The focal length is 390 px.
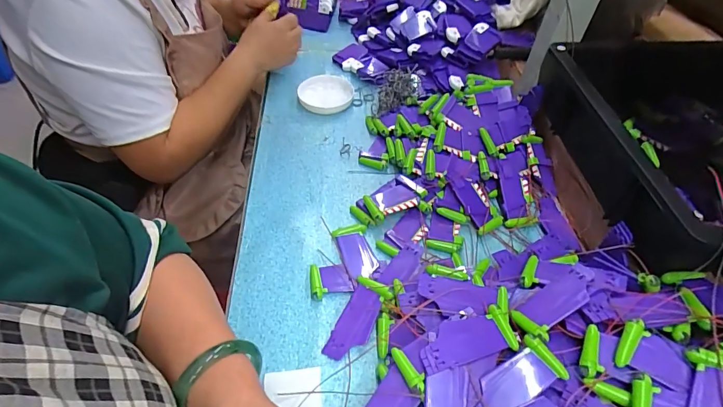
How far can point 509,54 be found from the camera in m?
0.670

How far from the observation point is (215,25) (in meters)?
0.686

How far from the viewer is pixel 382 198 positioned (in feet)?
1.674

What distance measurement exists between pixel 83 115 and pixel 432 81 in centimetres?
53.3

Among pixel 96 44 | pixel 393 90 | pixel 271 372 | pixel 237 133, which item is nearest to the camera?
pixel 271 372

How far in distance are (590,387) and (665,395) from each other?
0.163ft

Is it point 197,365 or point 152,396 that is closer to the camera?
point 152,396

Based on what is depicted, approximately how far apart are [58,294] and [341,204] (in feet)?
1.092

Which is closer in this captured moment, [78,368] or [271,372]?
[78,368]

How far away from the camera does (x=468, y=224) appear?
0.499m

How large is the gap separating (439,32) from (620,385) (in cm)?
60.6

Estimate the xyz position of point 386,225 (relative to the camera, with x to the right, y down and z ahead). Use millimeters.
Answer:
(31, 28, 497)

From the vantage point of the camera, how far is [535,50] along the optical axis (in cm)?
55.6

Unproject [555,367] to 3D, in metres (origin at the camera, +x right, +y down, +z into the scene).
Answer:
(0.167, 0.141, 0.339)

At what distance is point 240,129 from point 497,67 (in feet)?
1.654

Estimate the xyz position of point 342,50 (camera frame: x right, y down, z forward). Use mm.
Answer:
(-38, -296, 760)

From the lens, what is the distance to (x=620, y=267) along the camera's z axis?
397mm

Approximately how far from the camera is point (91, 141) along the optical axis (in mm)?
642

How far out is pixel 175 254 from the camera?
388 millimetres

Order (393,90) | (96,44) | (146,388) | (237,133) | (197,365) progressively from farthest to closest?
(237,133) → (393,90) → (96,44) → (197,365) → (146,388)

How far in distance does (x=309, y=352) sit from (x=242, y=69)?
43.8 centimetres

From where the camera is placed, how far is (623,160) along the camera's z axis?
15.65 inches

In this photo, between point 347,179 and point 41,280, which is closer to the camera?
point 41,280
